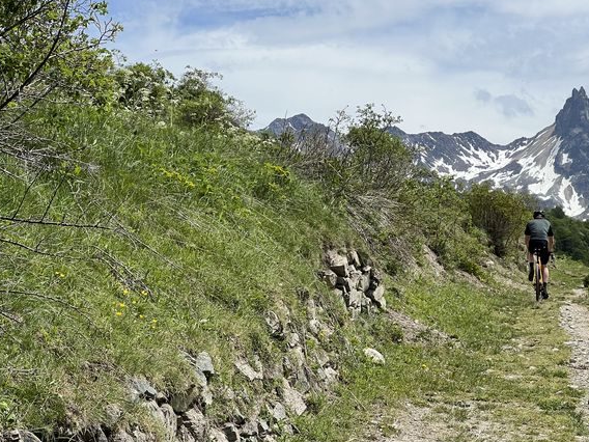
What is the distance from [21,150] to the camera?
19.2 ft

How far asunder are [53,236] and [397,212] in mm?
15174

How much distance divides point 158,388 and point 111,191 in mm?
4203

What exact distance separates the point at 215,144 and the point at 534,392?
8.09m

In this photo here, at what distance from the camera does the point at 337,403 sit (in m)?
10.2

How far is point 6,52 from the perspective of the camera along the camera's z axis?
4.58 metres

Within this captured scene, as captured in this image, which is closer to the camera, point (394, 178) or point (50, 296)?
point (50, 296)

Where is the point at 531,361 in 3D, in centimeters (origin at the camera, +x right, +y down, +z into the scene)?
(473, 280, 1357)

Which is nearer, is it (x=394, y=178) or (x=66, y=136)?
(x=66, y=136)

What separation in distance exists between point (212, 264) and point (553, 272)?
95.3 feet

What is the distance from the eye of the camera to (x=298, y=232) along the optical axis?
45.0 feet

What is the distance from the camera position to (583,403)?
10720 mm

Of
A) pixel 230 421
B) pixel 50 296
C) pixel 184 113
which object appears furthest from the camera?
pixel 184 113

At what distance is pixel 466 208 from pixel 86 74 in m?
29.8

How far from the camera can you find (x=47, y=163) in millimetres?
6863

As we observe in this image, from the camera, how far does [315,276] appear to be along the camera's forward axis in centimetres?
1289

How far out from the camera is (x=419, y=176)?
24.5 m

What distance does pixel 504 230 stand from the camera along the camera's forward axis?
3482 centimetres

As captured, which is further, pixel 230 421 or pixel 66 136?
pixel 66 136

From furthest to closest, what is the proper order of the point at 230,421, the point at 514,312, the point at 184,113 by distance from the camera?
the point at 514,312, the point at 184,113, the point at 230,421

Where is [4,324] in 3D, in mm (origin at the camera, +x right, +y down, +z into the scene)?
(-2400, 852, 5812)

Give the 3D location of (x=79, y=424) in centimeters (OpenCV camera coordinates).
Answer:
(-166, 157, 542)

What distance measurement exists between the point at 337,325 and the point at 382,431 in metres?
3.03
